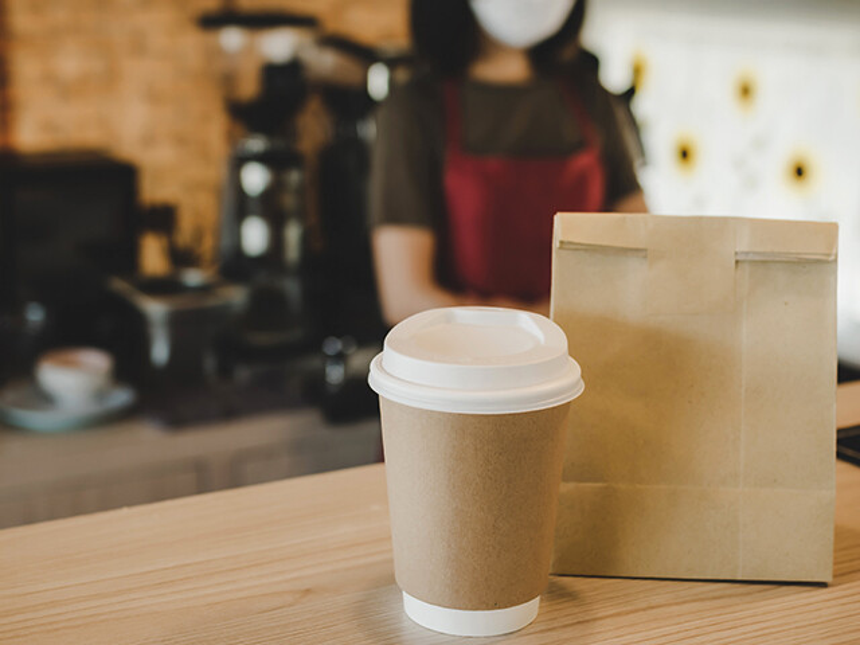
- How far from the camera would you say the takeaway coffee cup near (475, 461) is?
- About 60.2 centimeters from the camera.
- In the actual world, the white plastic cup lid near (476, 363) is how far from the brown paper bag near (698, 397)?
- Approximately 11.9 centimeters.
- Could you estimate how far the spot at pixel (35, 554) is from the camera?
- Looks like 67.7 centimeters.
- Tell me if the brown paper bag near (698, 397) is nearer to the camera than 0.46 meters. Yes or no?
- No
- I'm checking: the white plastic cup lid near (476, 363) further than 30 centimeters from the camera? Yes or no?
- Yes
